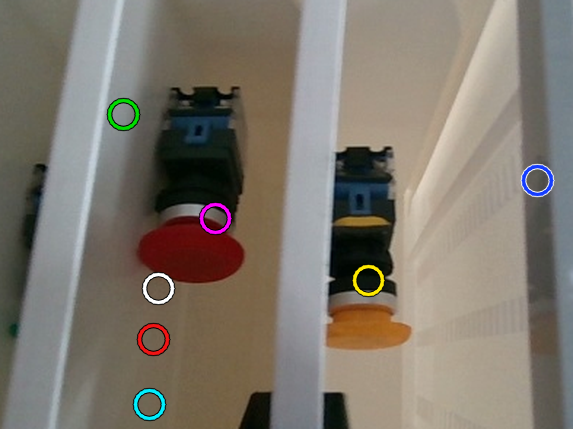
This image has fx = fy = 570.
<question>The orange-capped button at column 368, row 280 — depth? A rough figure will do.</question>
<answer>213 mm</answer>
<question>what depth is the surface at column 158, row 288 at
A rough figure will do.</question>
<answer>235 mm</answer>
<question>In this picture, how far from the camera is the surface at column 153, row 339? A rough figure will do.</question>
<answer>230 mm</answer>
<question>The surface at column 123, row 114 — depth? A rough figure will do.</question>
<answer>178 mm</answer>
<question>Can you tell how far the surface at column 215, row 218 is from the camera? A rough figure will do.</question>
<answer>212 mm</answer>
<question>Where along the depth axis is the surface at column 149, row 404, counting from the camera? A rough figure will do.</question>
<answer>226 mm</answer>
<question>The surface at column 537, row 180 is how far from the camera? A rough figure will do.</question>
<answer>145 mm</answer>
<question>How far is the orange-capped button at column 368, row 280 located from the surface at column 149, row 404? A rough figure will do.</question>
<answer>99 mm</answer>
